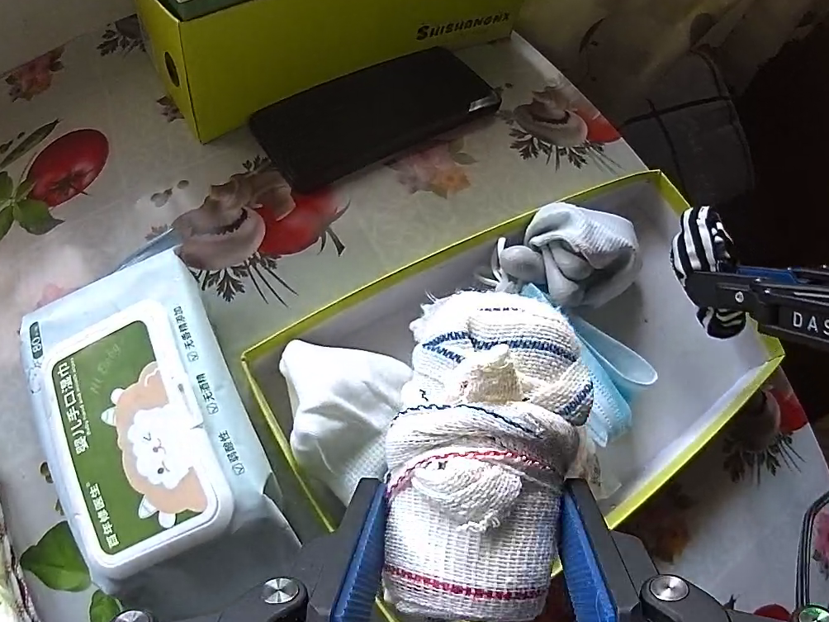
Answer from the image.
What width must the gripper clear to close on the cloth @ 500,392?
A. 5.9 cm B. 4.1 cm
B
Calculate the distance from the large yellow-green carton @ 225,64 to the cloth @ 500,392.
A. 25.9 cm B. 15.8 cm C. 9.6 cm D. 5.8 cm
A
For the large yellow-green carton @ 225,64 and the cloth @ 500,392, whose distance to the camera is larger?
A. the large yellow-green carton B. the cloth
A
